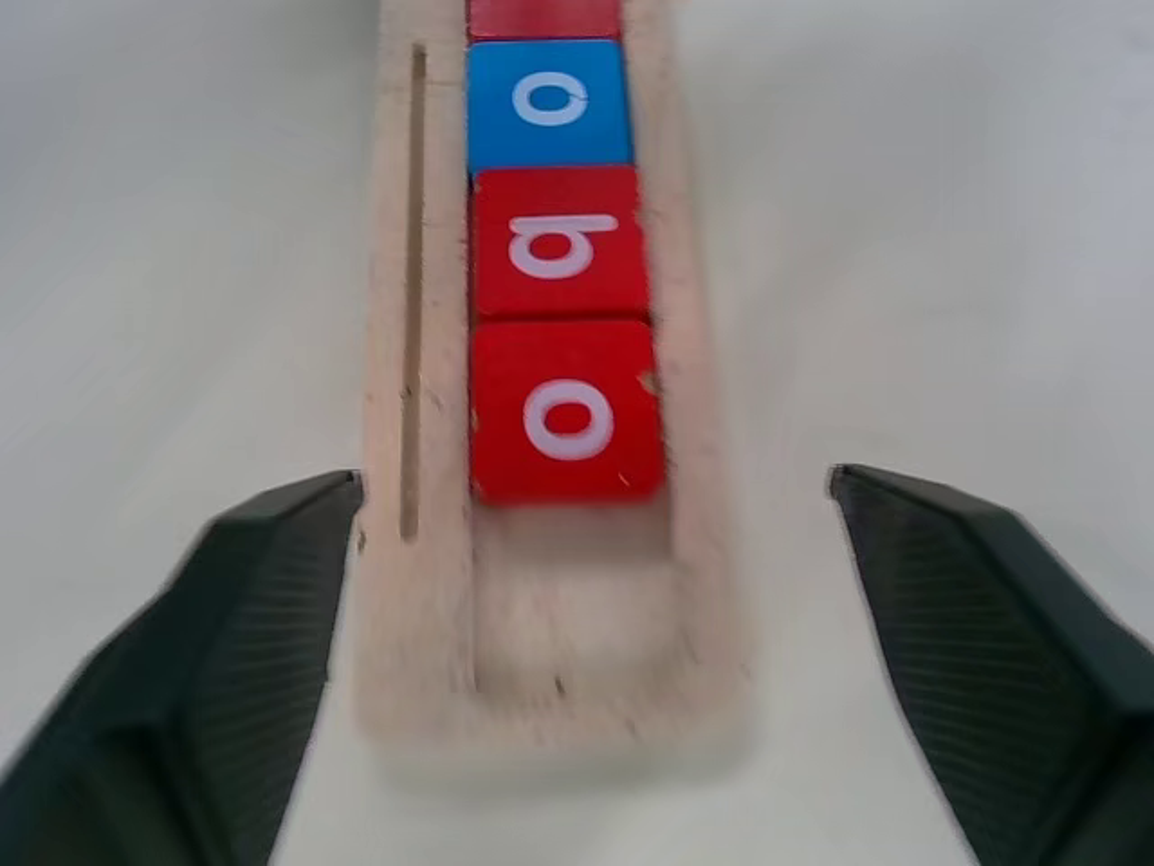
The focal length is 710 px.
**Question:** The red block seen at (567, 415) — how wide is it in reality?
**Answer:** Maybe 0.030m.

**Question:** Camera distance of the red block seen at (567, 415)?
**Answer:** Around 0.116m.

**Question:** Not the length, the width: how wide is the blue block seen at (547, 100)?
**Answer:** 0.031m, roughly.

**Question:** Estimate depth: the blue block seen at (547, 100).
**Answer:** That's 0.138m.

